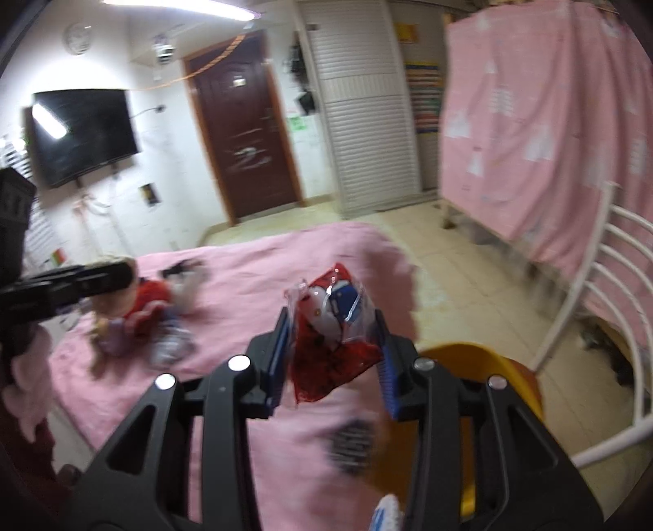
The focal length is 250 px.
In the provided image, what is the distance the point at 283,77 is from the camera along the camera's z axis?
78.08 inches

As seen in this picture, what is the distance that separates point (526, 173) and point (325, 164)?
2.000m

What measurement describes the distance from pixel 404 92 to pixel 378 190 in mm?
923

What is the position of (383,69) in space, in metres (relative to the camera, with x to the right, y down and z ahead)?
(0.424, -1.527, 1.591)

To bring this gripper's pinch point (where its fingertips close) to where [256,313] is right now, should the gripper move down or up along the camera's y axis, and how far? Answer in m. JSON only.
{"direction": "down", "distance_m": 0.025}

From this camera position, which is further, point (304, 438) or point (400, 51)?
point (400, 51)

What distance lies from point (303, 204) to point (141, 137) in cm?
182.8

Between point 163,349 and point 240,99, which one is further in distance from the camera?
point 240,99

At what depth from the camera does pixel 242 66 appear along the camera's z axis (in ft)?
6.196

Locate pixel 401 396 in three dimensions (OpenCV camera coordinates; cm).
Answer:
(2.3, 4.5, 7.0)

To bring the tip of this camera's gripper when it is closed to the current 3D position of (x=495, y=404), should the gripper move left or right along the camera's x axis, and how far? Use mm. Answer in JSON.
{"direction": "right", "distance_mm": 48}

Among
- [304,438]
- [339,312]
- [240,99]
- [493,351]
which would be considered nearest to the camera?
[339,312]

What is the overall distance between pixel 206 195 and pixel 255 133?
0.853 meters

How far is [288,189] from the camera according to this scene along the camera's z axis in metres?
2.646

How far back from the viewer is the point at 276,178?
2561 mm

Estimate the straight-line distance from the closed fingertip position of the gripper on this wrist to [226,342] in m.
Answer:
0.144

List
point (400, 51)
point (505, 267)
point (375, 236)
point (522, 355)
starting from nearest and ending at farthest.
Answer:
point (375, 236)
point (522, 355)
point (505, 267)
point (400, 51)

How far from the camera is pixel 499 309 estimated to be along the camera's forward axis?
1041mm

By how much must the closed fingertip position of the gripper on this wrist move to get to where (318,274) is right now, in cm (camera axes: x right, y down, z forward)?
(-1.5, -1.7, 15.3)

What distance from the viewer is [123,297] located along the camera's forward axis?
0.425ft

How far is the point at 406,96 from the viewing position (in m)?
1.731

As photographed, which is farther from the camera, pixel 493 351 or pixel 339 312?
pixel 493 351

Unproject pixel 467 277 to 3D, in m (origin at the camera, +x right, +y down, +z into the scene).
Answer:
(0.787, 0.113, 1.295)

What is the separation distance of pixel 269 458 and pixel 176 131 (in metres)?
2.864

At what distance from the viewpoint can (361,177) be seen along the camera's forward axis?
2062mm

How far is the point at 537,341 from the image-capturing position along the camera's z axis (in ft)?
2.655

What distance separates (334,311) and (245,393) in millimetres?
46
